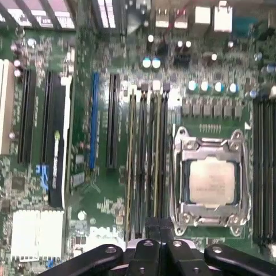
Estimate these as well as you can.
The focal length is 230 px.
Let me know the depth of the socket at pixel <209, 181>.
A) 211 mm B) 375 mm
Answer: A
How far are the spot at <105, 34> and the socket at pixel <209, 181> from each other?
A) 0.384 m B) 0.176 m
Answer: B
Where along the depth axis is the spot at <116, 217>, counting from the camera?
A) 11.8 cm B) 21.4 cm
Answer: B
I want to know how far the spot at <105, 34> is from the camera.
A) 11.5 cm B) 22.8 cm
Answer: B
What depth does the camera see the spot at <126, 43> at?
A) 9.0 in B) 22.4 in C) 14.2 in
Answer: A
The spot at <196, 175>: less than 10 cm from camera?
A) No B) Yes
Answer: A
